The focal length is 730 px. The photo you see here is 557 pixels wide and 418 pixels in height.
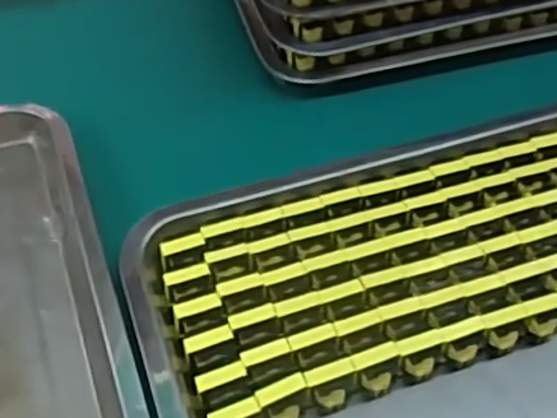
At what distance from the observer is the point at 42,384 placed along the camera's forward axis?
0.38 m

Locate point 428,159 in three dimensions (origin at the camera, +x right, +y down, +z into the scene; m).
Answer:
(0.098, -0.033, 0.479)

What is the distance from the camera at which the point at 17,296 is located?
416 mm

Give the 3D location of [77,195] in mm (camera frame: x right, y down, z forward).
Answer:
(-120, -9, 438)

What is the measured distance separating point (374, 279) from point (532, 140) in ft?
0.53

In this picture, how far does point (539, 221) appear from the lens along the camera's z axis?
1.425 ft

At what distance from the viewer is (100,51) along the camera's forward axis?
0.66 meters

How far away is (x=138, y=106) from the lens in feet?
2.20

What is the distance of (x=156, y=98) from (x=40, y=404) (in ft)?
1.17

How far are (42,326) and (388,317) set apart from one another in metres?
0.18

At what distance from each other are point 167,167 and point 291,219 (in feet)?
0.89

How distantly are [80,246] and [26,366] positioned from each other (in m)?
0.07

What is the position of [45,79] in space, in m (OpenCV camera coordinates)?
(-0.210, -0.117, 0.648)

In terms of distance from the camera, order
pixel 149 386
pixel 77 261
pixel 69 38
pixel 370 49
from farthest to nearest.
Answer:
pixel 69 38, pixel 370 49, pixel 77 261, pixel 149 386

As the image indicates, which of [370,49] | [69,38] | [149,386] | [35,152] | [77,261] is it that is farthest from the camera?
[69,38]

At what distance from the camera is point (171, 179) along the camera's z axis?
2.223 feet

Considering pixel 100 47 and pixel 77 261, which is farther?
pixel 100 47

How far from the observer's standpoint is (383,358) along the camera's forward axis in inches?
14.38

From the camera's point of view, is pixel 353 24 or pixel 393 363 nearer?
pixel 393 363

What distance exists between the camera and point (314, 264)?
0.41 meters

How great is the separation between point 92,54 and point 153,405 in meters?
0.40

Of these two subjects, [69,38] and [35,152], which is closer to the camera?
[35,152]

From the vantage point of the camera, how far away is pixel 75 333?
0.40m
